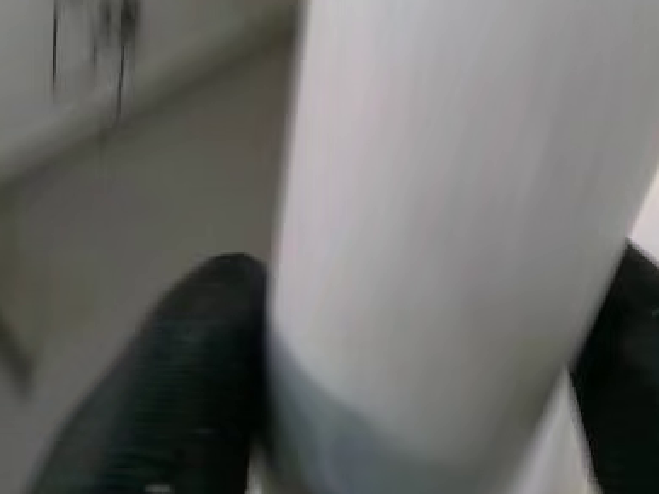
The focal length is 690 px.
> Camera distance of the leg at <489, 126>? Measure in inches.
2
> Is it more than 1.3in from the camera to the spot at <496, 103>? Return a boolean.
true
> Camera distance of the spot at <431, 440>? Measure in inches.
3
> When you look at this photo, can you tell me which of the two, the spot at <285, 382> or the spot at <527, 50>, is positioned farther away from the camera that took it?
spot at <285, 382>
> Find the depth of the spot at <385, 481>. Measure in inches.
3
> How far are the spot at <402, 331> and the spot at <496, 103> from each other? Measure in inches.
1
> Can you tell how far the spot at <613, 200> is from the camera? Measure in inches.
2
